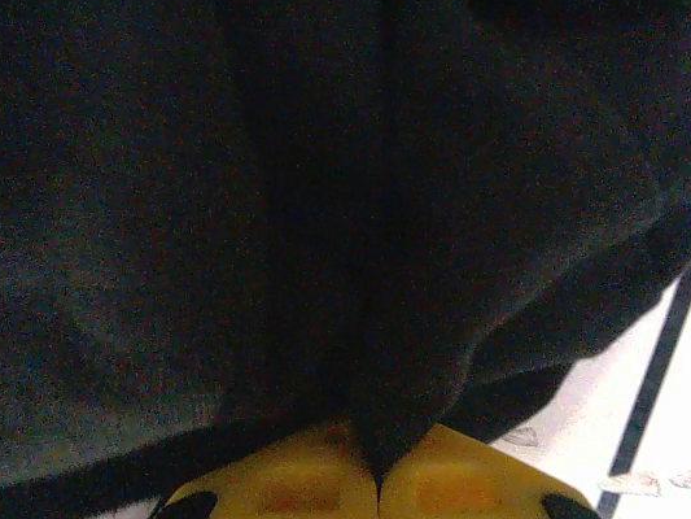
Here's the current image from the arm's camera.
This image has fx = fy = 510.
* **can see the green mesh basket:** N
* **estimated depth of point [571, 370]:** 9.8 centimetres
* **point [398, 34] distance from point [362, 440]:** 6.0 centimetres
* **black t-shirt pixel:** [344, 197]
